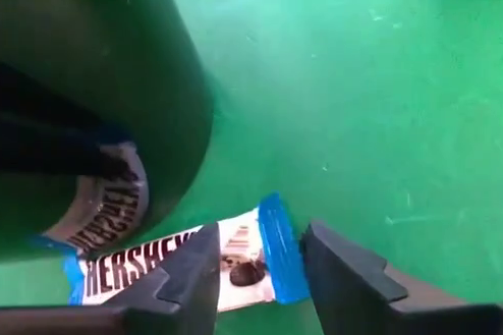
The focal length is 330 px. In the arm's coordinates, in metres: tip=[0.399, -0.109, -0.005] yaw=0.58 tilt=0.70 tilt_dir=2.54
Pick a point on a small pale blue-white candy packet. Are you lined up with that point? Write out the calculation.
Small pale blue-white candy packet: at (261, 259)
Where the gripper would land if lowered straight down: (266, 235)
Offset right in the picture ≈ -0.002 m
Offset up in the picture ≈ -0.008 m
Picture right, in the arm's axes = (cos(yaw), sin(yaw)) = (cos(0.58), sin(0.58)) = (0.836, 0.548)
Picture up, in the arm's axes = (-sin(yaw), cos(yaw)) = (-0.548, 0.836)
Move = offset right · picture right + offset up · picture up = -0.002 · (0.836, 0.548) + (-0.008) · (-0.548, 0.836) = (0.003, -0.008) m
Target = tip + move = (0.399, -0.109) + (0.003, -0.008) = (0.402, -0.117) m
Distance to move = √(0.003² + (-0.008)²) = 0.009 m
Lined up (within 0.02 m)? 0.009 < 0.02, so yes
